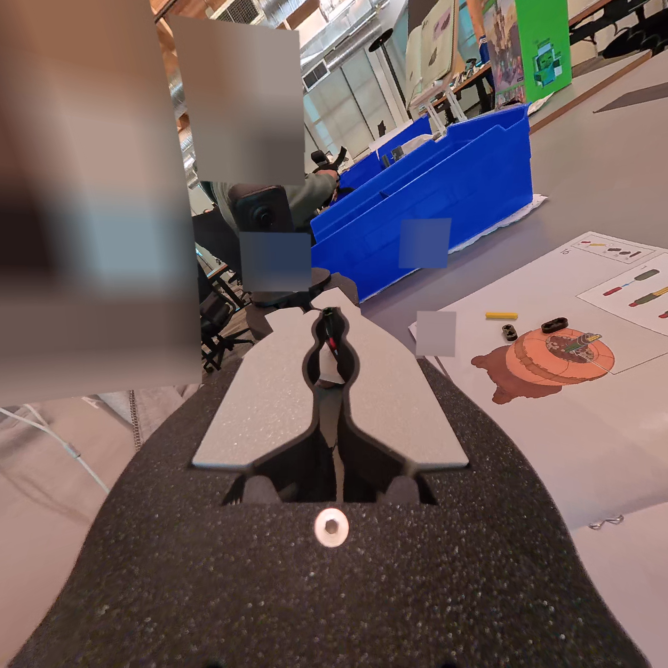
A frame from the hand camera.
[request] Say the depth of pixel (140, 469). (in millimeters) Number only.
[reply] 62
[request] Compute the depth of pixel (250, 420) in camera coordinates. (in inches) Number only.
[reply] 2.9
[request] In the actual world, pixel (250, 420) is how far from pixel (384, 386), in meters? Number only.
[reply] 0.039
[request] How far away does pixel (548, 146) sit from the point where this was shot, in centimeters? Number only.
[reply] 46.0
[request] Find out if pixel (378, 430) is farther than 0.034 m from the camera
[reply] yes
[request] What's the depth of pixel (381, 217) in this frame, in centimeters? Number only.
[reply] 33.3
